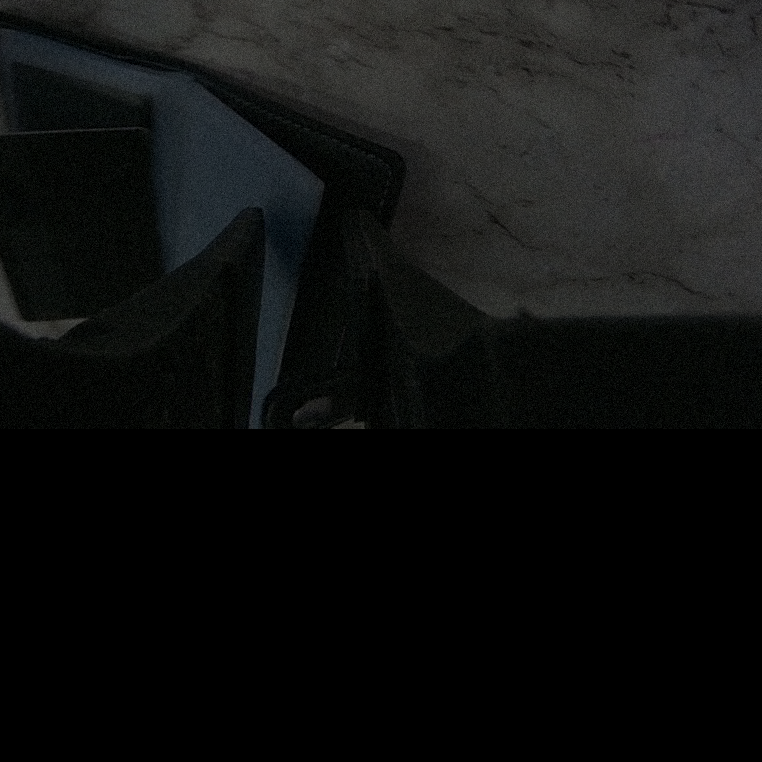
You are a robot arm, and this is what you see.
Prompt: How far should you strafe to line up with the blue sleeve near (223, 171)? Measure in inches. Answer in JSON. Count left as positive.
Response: {"left_in": 1.0}

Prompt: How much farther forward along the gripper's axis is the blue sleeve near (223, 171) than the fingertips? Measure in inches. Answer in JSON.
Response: {"estimate_in": 0.9}

